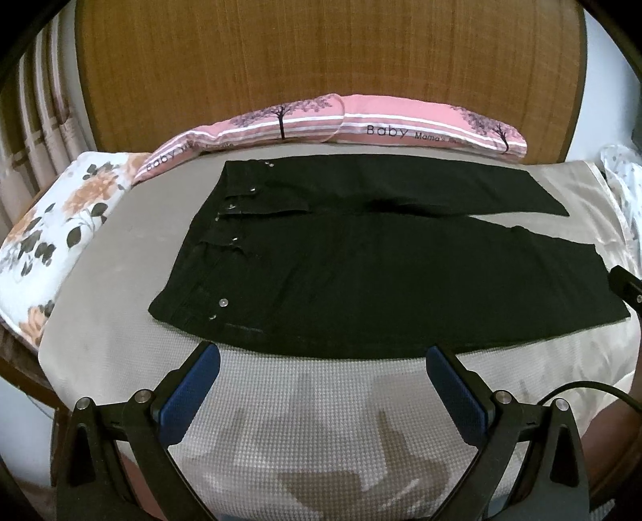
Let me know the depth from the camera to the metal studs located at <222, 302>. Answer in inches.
The metal studs located at <222, 302> sits about 9 inches away.

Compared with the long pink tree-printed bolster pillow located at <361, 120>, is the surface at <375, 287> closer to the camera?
Yes.

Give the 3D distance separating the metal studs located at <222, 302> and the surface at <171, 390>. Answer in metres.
roughly 0.18 metres

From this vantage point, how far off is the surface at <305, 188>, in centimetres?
It's 35 centimetres away.

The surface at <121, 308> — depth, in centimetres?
Estimated at 25 centimetres.

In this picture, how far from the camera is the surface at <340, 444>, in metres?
About 0.16 metres.

